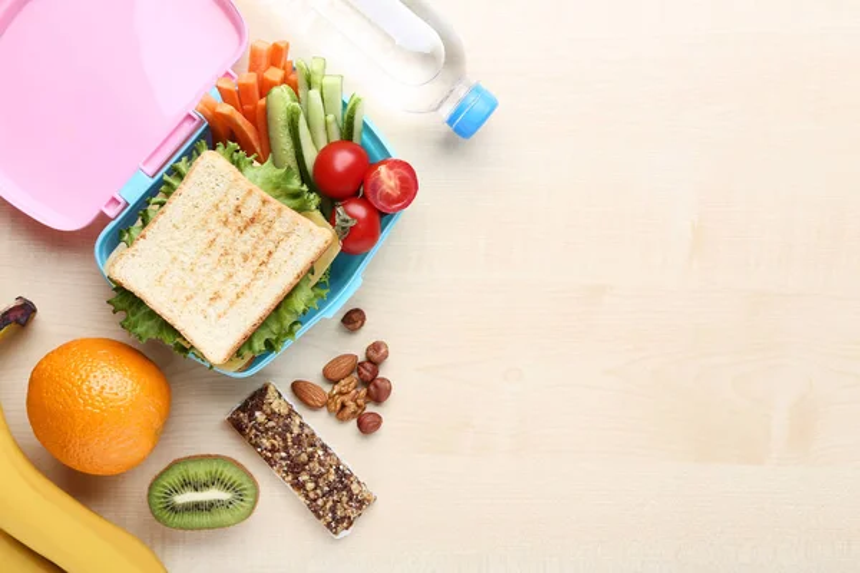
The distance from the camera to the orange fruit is 667 mm.
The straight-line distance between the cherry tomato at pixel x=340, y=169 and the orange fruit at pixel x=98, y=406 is 173 mm.
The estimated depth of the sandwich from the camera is 695 mm.
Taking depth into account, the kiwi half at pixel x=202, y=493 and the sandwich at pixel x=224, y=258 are 133 mm apart.
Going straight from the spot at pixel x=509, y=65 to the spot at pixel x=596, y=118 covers 58 mm.
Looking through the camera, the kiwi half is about 724 mm away.
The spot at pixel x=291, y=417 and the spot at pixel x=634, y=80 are 270 mm apart.
